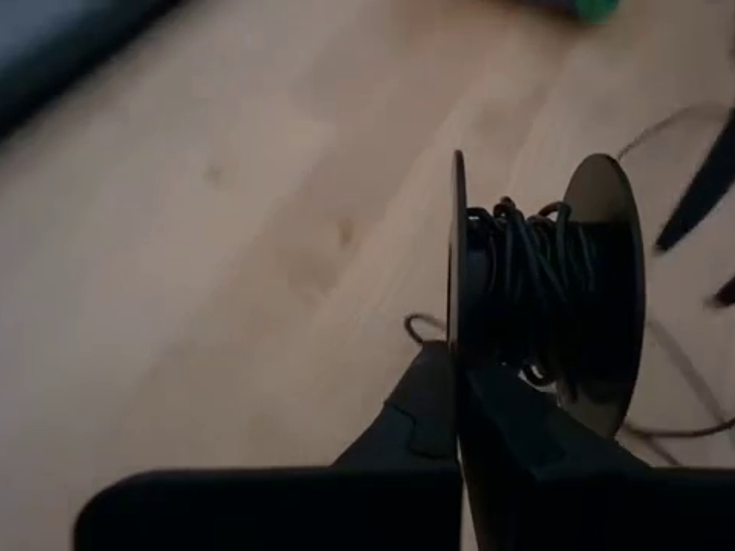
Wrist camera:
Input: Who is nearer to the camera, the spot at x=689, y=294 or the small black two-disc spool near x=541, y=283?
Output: small black two-disc spool near x=541, y=283
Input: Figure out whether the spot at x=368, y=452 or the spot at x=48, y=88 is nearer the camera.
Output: spot at x=368, y=452
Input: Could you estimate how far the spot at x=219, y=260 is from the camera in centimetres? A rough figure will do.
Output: 23
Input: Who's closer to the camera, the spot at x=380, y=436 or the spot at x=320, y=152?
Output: spot at x=380, y=436
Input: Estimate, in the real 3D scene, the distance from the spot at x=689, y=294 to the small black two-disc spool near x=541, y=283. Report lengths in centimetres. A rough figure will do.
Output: 17
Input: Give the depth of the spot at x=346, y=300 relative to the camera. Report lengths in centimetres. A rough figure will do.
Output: 22
